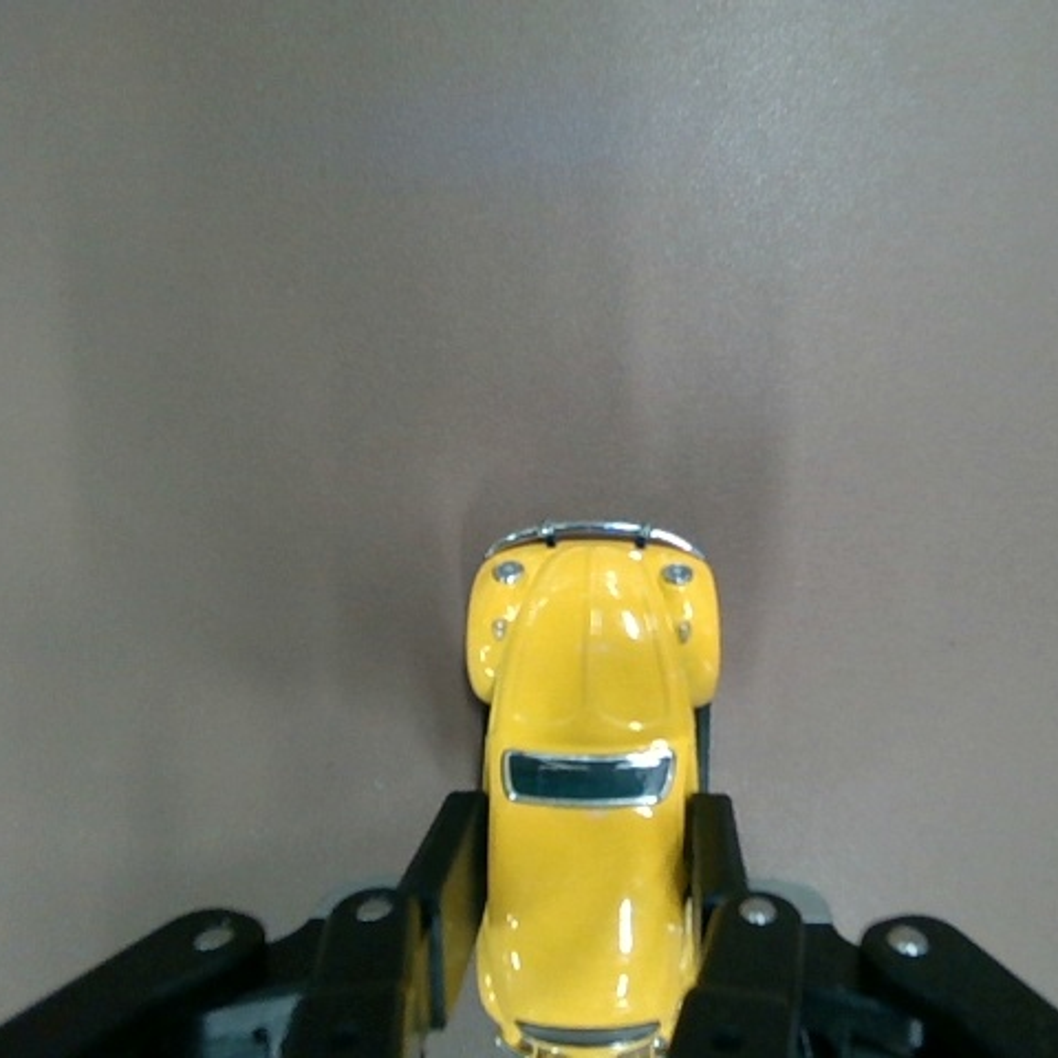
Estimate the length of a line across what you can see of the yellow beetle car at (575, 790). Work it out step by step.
Real size ≈ 3.6 cm
Endpoints: (486, 790), (697, 790)
Apparent size = 697 - 486 = 211 px
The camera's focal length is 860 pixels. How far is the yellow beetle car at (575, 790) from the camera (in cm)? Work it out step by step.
Distance = focal length · real size / apparent size = 860 · 3.6 / 211 = 14.7 cm
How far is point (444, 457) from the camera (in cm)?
16.6
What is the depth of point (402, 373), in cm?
16.4
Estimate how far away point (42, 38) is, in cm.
15.3
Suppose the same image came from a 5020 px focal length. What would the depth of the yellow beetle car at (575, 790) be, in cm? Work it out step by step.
Distance = focal length · real size / apparent size = 5020 · 3.6 / 211 = 85.6 cm
